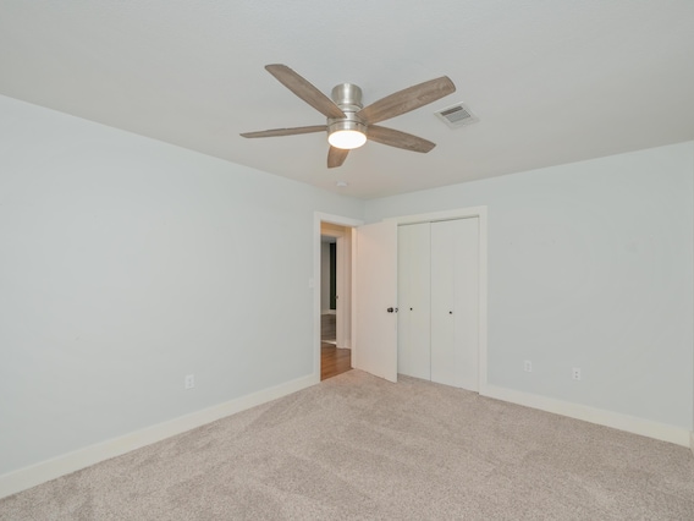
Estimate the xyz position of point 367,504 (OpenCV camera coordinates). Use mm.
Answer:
(120, 1416, 1952)

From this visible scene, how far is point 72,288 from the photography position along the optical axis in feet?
7.71

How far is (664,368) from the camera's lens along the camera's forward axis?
2670mm

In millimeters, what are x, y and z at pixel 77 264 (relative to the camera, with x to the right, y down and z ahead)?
(-1857, 29, 2373)

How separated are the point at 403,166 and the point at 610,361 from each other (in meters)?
2.55

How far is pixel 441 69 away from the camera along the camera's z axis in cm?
168

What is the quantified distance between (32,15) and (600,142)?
3524mm

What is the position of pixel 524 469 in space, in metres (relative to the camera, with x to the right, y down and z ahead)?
(1.22, 1.43, 2.27)

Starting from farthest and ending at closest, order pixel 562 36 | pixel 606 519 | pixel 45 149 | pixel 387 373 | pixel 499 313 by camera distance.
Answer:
pixel 387 373, pixel 499 313, pixel 45 149, pixel 606 519, pixel 562 36

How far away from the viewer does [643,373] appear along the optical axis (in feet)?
9.05

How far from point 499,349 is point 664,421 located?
4.43 ft

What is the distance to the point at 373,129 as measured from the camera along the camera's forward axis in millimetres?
1843

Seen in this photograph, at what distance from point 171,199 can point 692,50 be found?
337 centimetres

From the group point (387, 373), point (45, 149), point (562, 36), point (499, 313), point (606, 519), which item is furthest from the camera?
point (387, 373)

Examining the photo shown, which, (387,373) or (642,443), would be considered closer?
(642,443)

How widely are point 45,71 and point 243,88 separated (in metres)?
1.02

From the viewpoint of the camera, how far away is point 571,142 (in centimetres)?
263

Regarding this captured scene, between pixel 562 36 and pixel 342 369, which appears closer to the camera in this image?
pixel 562 36

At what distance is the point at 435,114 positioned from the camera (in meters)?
2.15

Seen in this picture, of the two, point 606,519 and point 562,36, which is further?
point 606,519

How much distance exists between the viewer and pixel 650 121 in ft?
7.37

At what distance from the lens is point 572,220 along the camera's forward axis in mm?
3139

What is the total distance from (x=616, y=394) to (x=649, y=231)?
4.67 ft
